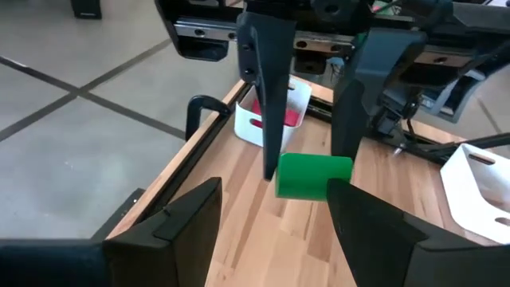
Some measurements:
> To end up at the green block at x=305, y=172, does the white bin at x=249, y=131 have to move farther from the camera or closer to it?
closer
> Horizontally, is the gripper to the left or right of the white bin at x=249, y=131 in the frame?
right
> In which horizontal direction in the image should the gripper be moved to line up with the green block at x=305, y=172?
right
